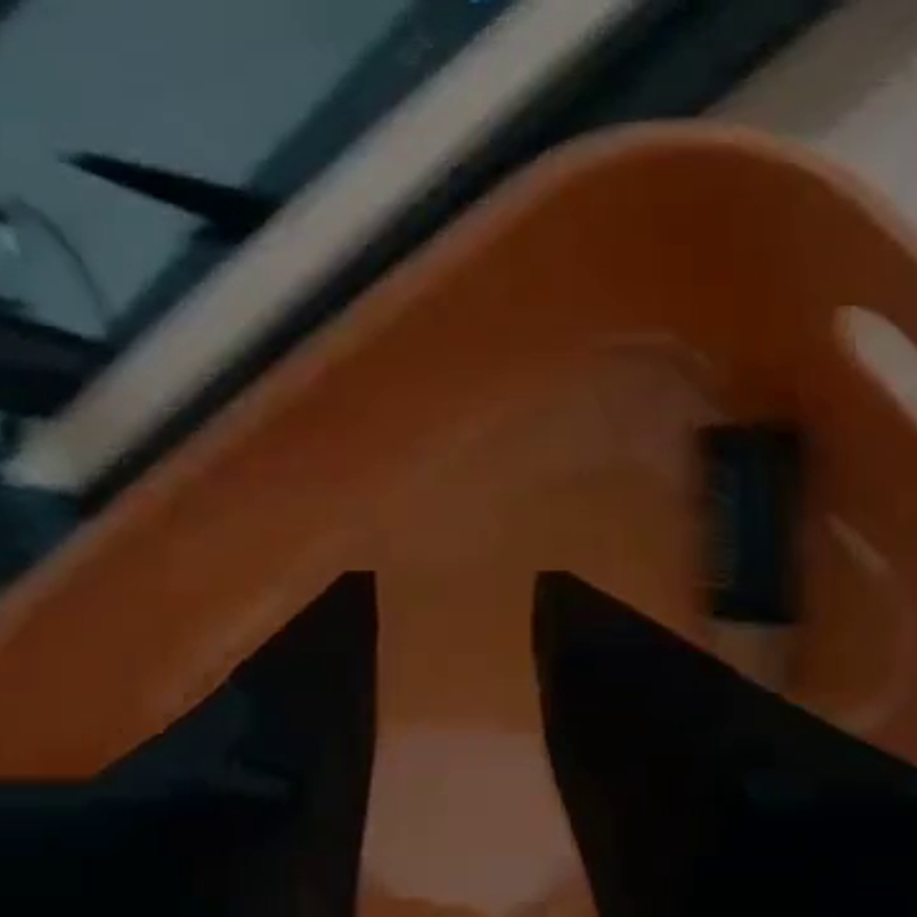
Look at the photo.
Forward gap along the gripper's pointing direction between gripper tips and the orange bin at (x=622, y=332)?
About 4.5 cm, forward only.

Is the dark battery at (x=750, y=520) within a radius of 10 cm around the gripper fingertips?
yep

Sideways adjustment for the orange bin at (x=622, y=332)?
3.3 cm right.

